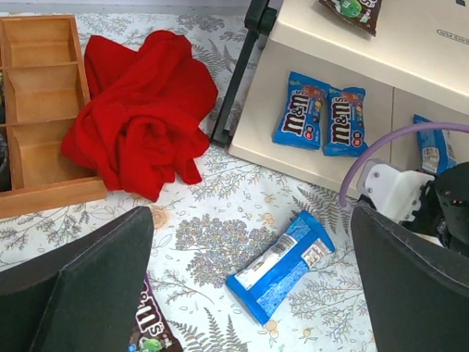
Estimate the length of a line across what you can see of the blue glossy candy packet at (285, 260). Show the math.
Actual size ≈ 13.7 cm
Endpoints: (243, 303), (321, 225)
Apparent size = √((321 - 243)² + (303 - 225)²) = 110 px
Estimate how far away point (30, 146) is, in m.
0.471
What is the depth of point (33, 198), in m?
0.417
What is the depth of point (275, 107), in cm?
57.6
